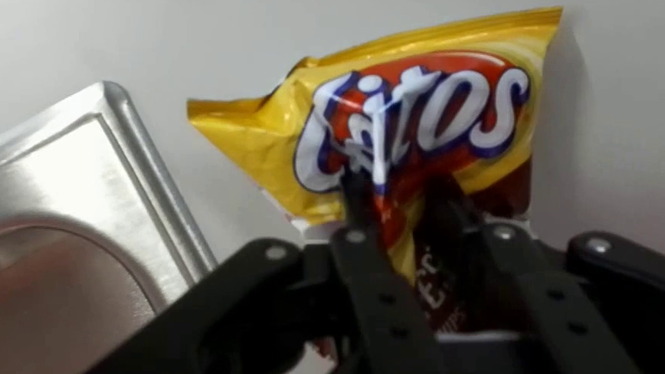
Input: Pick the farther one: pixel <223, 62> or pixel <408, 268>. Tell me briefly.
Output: Of pixel <223, 62> and pixel <408, 268>, the more distant from the viewpoint is pixel <223, 62>.
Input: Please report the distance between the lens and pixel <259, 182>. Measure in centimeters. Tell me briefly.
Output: Pixel <259, 182> has a depth from the camera of 16.3 centimeters.
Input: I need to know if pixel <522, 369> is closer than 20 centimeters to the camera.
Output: yes
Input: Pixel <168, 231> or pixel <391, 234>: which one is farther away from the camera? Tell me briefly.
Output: Of pixel <168, 231> and pixel <391, 234>, the one farther from the camera is pixel <168, 231>.
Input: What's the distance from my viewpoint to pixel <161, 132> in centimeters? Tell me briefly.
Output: The distance between the lens and pixel <161, 132> is 20.8 centimeters.
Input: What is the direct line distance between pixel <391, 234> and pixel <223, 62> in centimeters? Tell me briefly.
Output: The estimated distance from pixel <223, 62> to pixel <391, 234> is 9.2 centimeters.
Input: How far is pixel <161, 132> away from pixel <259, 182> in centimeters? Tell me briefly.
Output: A straight line from pixel <161, 132> to pixel <259, 182> would be 6.6 centimeters long.
